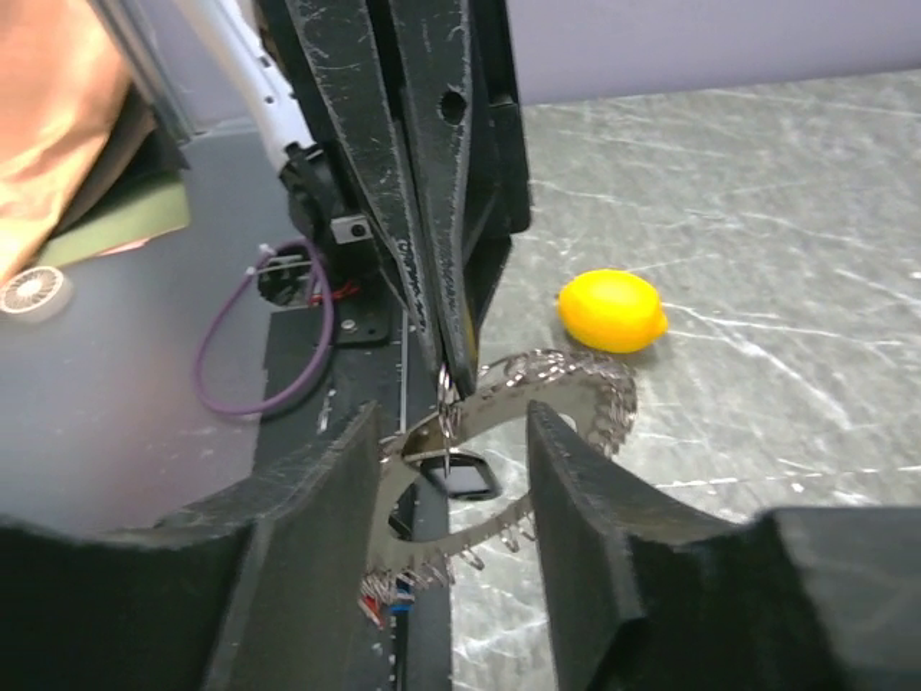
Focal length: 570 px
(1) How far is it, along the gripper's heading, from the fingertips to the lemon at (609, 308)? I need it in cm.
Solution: 22.7 cm in the pointing direction.
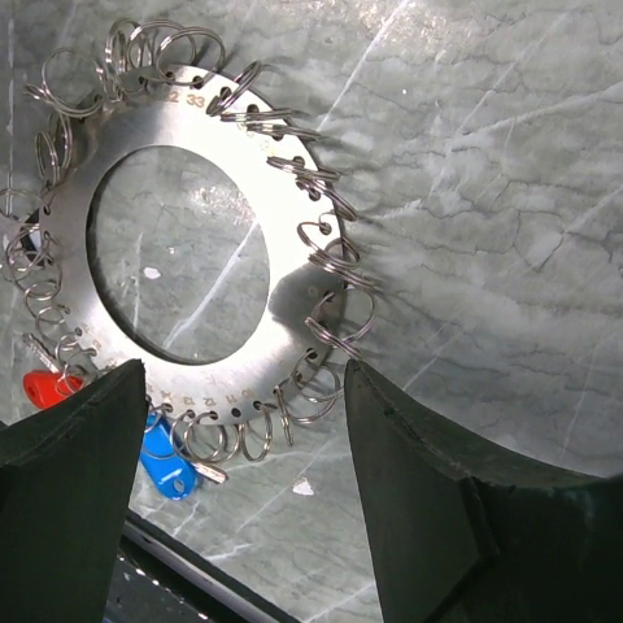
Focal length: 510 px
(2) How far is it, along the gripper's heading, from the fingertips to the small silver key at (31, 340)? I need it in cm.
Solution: 7.2 cm in the pointing direction.
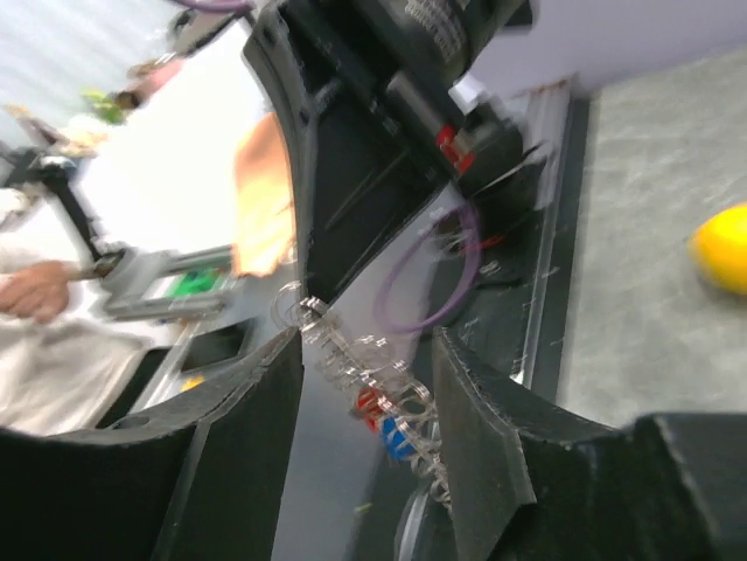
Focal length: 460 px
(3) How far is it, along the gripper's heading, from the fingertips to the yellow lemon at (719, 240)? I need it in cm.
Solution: 16.5 cm in the pointing direction.
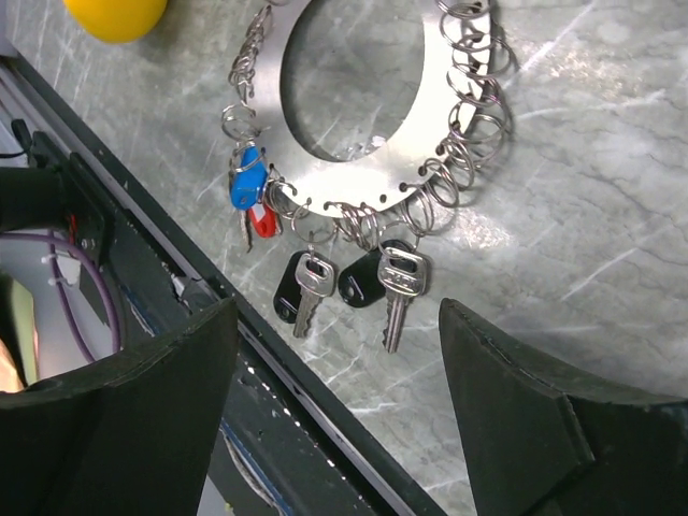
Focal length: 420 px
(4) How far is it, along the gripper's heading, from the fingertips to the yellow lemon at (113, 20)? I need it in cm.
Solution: 21.2 cm in the pointing direction.
